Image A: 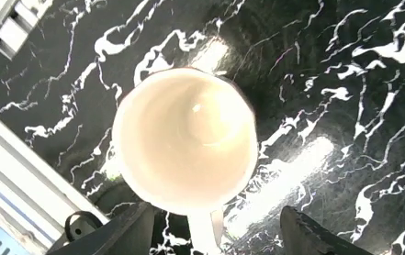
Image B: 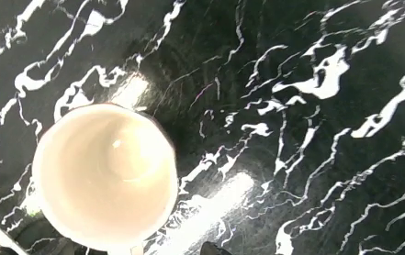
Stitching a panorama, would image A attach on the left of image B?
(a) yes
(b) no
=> a
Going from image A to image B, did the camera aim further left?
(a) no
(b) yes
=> a
